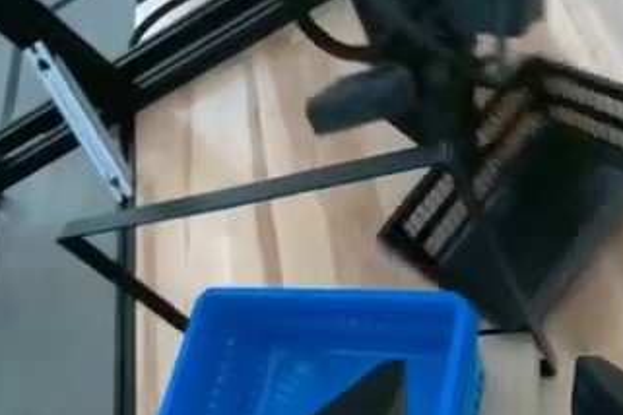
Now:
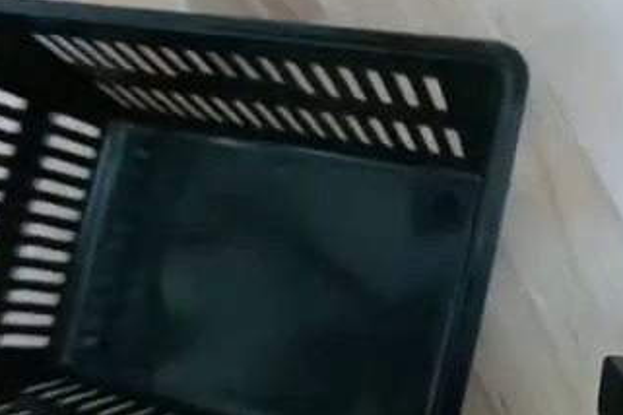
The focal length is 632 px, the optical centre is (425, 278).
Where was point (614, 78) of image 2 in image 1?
out of view
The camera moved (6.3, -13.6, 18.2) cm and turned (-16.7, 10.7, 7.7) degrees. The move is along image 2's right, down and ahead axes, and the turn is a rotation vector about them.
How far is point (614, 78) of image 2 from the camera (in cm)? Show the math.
Same point in image 1: out of view, so can't triangulate
Depth: about 17.5 cm
